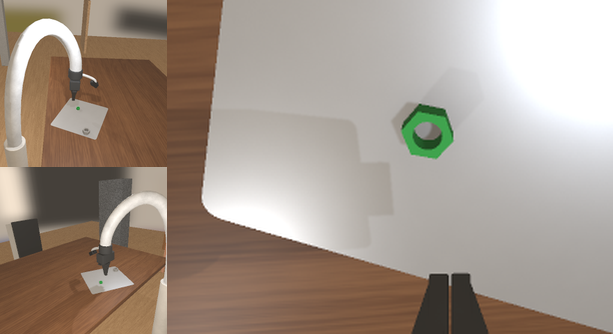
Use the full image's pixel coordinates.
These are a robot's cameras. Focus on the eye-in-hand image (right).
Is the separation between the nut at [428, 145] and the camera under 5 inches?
No.
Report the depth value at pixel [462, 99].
6.7 inches.
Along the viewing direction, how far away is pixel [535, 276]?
8.2 inches.
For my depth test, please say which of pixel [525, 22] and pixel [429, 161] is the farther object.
Pixel [429, 161].
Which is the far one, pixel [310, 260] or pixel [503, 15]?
Pixel [310, 260].
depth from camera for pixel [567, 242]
7.8 inches.
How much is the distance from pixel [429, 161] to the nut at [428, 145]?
0.5 inches.
